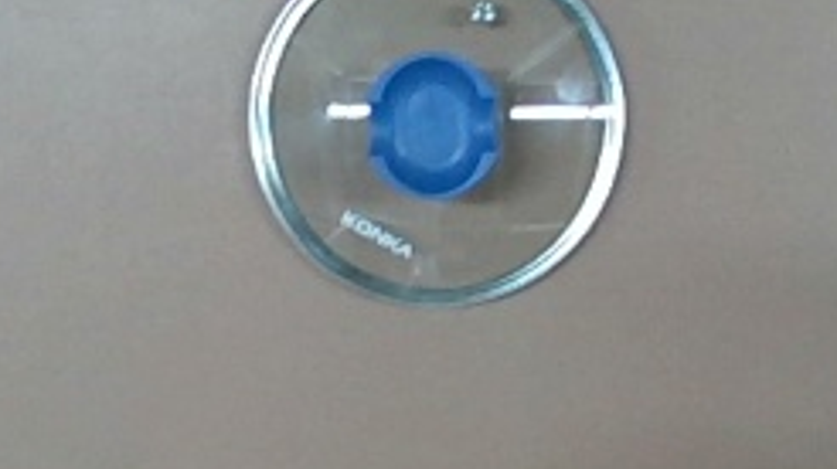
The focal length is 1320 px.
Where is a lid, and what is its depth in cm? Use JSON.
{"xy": [437, 86], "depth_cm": 55.6}
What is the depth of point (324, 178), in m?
0.62
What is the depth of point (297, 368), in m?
0.64
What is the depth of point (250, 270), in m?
0.63
